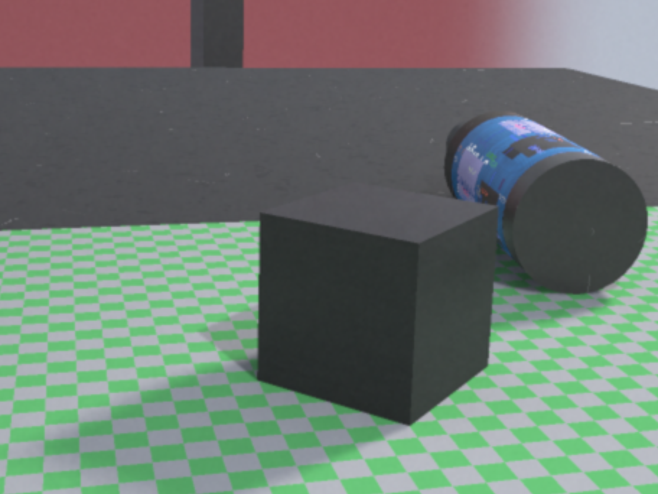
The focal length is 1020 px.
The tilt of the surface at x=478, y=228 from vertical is 0 deg.
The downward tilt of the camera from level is 16 deg.
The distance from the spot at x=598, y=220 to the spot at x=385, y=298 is 151 mm.
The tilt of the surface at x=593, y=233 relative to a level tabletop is 90 deg.
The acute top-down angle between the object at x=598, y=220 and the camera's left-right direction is 84 deg.
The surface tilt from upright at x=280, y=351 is 0 deg.
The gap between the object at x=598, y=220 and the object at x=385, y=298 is 73 mm.
